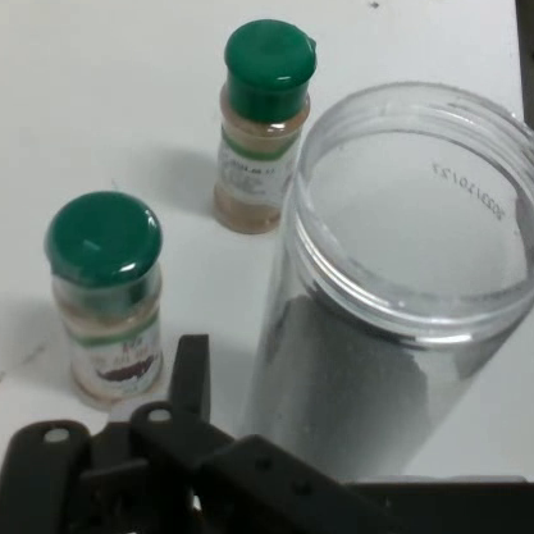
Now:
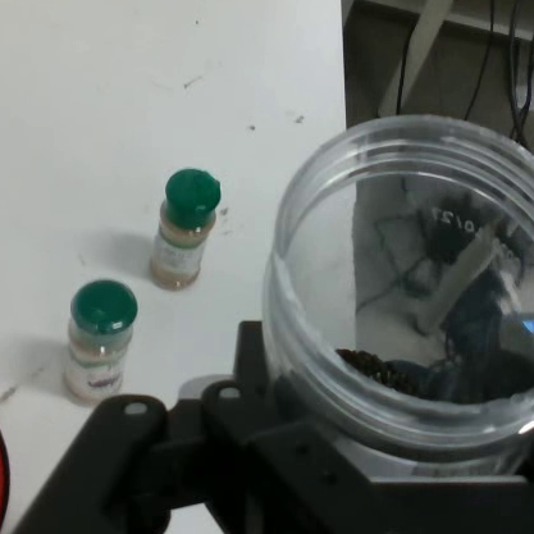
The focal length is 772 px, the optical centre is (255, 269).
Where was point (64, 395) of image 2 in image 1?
[71, 390]
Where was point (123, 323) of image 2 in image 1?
[136, 266]
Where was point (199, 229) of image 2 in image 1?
[283, 123]
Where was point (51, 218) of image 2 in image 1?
[75, 130]
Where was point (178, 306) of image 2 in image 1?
[256, 258]
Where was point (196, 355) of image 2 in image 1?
hidden
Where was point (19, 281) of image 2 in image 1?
[21, 218]
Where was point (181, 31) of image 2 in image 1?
out of view
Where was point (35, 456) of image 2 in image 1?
hidden
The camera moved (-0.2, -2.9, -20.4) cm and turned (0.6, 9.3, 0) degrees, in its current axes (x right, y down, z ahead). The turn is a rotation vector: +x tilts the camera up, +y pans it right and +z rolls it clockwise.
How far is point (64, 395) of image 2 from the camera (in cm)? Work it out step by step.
Same point in image 1: (71, 390)
Lens distortion: small
Without the rotation = (71, 390) rotated by (-0.6, -9.3, 0) degrees = (-68, 405)
Parallax in x = -68 - 64 = -132 px
Pixels from centre = -68 - 255 = -323 px
Depth = (focal length * move right - pixels from centre * move ahead) / parallax = (772 * (-0.2) - (-323) * (-20.4)) / (-132) = (-154.4 - 6589.2) / (-132) = -6743.6 / (-132) = 51.1 cm
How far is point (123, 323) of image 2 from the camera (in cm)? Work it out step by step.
Same point in image 1: (136, 266)
Lens distortion: small
Without the rotation = (136, 266) rotated by (-0.6, -9.3, 0) degrees = (3, 274)
Parallax in x = 3 - 123 = -120 px
Pixels from centre = 3 - 255 = -252 px
Depth = (focal length * move right - pixels from centre * move ahead) / parallax = (772 * (-0.2) - (-252) * (-20.4)) / (-120) = (-154.4 - 5140.8) / (-120) = -5295.2 / (-120) = 44.1 cm
